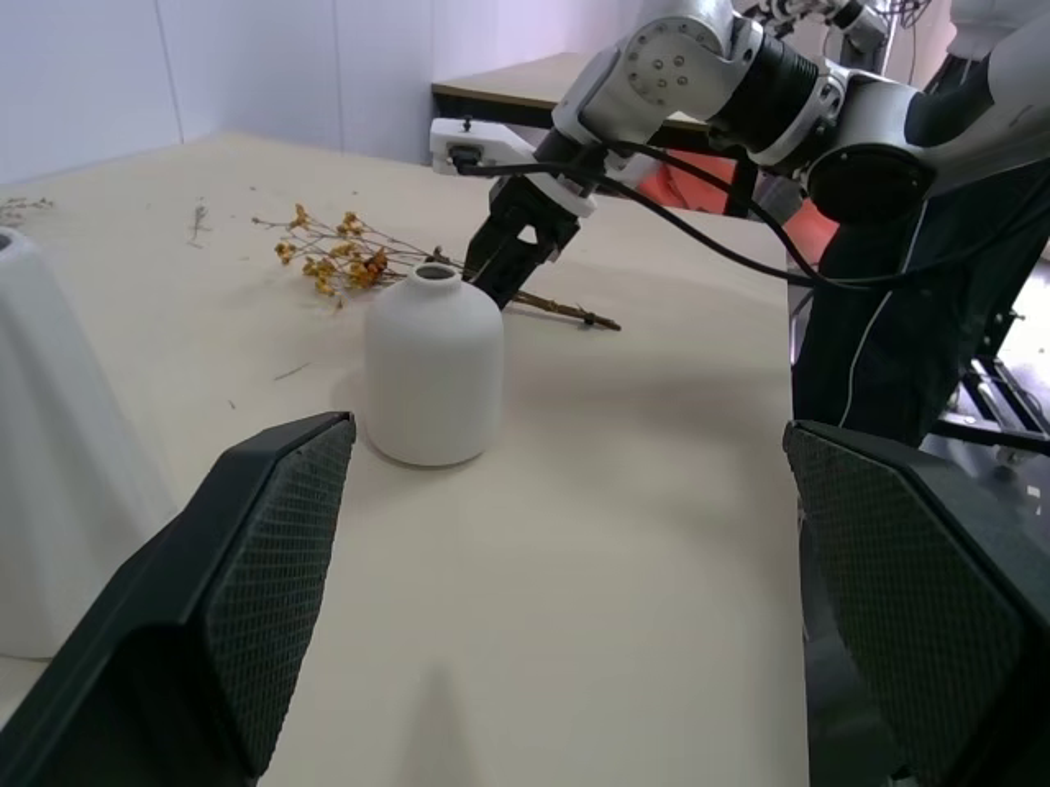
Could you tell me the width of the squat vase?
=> 6.9 centimetres.
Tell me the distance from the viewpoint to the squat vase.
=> 30.7 centimetres.
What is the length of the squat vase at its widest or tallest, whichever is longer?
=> 10.2 centimetres.
